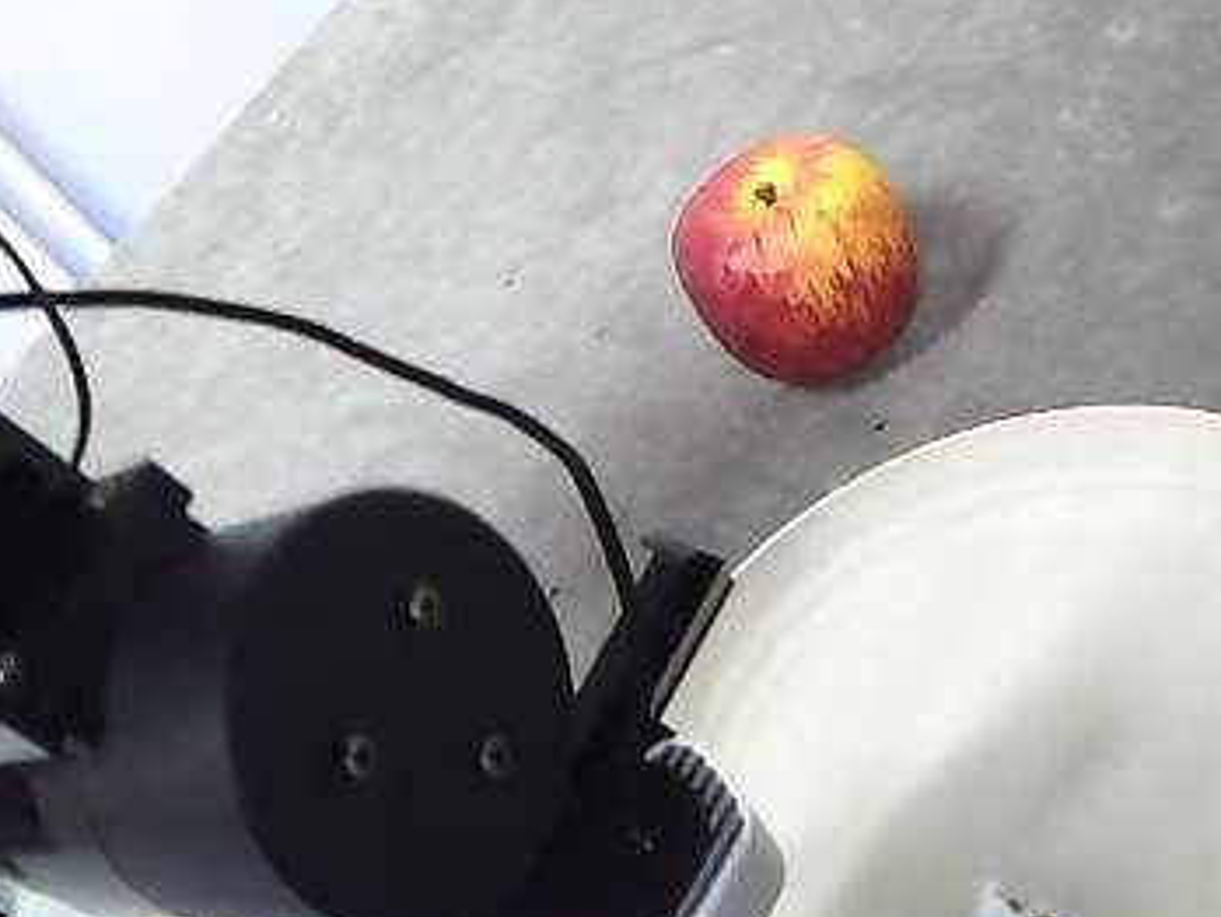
Moving sideways at a steady speed, the plate near [1107, 715] would exit the picture quickest by heading which way, left or right?

right

Which half of the picture (right or left) would you mask so that the part of the plate near [1107, 715] disappears?

right

